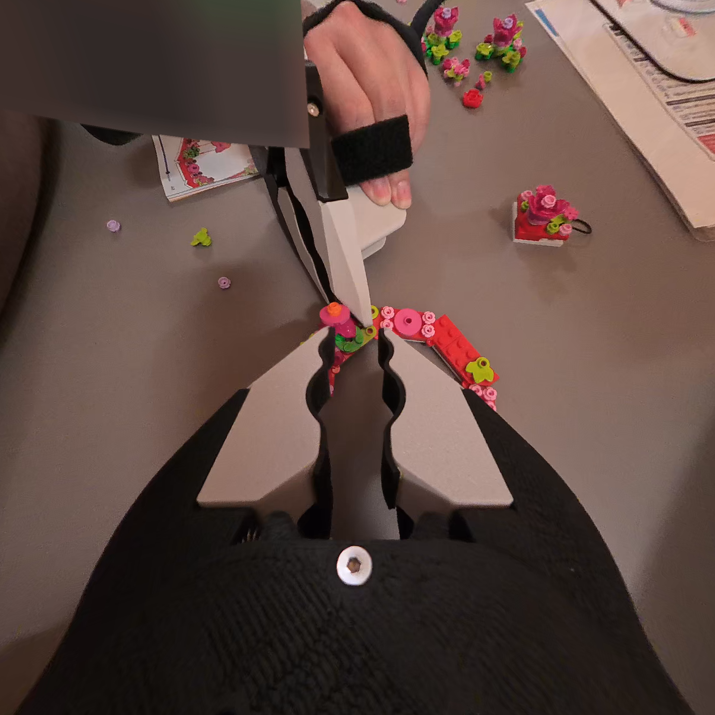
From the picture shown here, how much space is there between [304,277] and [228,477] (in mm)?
157

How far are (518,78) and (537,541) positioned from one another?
1.176 ft

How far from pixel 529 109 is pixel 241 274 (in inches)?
10.62

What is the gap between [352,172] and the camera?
0.152 metres

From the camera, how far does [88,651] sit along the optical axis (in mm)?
44

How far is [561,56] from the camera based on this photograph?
26.7cm

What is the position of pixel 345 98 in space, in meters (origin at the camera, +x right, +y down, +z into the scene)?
(-0.006, -0.122, 0.141)

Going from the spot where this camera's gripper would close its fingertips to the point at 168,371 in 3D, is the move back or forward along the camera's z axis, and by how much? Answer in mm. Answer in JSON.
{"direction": "forward", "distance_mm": 30}

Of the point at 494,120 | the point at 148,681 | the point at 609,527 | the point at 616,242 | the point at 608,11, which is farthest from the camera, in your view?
the point at 608,11

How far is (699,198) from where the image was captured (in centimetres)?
21.3

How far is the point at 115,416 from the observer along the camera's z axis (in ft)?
0.575

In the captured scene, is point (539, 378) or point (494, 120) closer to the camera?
point (539, 378)

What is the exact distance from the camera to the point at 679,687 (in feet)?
0.442

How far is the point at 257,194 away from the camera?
0.737ft

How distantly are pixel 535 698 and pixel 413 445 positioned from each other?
44 mm

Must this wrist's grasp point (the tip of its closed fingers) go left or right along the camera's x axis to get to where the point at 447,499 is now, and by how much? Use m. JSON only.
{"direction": "right", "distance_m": 0.019}

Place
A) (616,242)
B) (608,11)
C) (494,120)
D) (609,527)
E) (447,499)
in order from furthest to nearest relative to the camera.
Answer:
(608,11)
(494,120)
(616,242)
(609,527)
(447,499)

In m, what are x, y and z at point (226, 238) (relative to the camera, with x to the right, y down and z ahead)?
(-0.093, -0.085, 0.213)

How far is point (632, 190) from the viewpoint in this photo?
0.221 metres

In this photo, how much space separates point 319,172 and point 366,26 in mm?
79

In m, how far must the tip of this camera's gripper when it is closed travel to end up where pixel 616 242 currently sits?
0.199

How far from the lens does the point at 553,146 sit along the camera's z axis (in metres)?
0.235

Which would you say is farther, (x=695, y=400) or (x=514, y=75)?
(x=514, y=75)

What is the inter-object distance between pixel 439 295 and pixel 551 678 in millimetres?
181

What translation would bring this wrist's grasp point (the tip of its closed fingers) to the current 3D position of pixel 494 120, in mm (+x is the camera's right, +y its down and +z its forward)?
(112, -180, 91)

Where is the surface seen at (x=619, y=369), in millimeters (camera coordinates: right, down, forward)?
(157, 7, 180)

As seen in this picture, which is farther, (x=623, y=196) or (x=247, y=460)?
(x=623, y=196)
